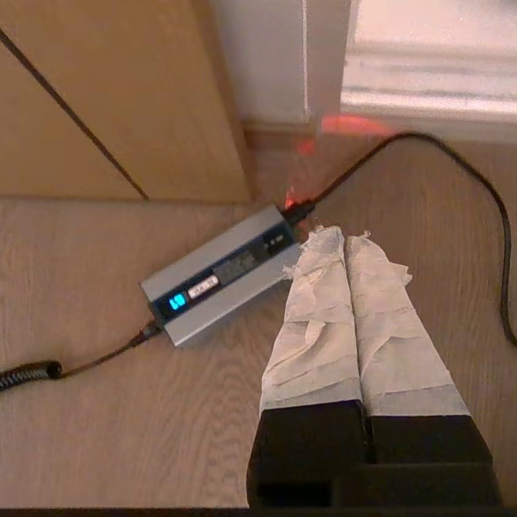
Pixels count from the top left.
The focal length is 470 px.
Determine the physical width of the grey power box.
The span of the grey power box from edge to edge is 4.0 inches.
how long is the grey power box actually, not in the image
The physical length of the grey power box comes to roughly 8.7 inches.
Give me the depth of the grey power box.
The estimated depth of the grey power box from the camera is 25.3 inches.
